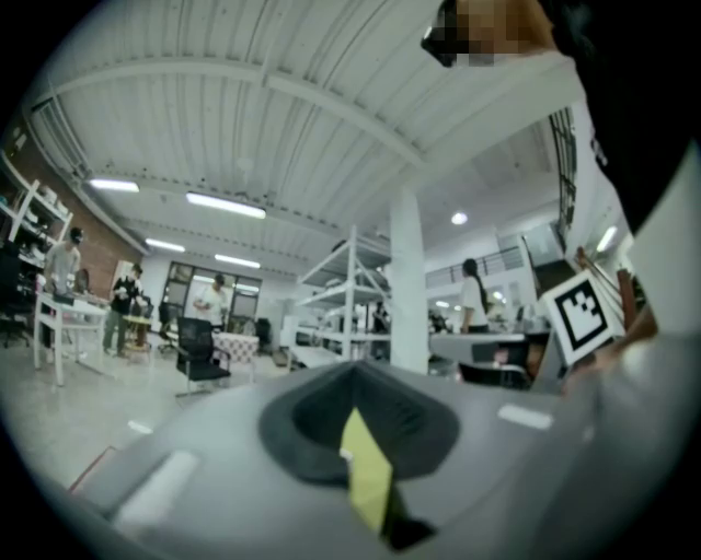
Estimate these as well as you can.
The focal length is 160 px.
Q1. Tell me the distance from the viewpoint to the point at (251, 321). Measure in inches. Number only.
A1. 180.9

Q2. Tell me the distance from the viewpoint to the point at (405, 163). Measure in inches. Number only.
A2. 64.6

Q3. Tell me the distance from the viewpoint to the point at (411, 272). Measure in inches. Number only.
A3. 55.2

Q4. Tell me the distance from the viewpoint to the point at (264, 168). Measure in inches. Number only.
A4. 68.6

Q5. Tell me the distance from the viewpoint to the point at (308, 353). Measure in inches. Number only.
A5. 92.6

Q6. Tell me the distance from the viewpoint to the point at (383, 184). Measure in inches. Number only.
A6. 78.5

